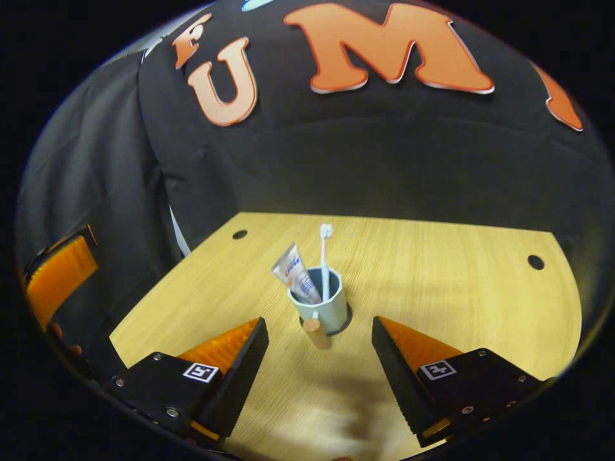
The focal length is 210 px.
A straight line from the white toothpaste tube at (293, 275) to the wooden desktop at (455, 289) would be 28.8 cm long.
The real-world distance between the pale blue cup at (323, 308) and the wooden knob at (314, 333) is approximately 3.9 cm.
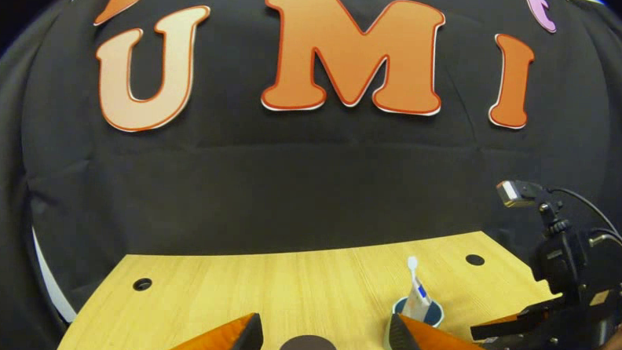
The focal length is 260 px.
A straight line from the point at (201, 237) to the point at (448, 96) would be 70.9 cm long.
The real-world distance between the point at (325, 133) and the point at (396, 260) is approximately 39.4 cm.
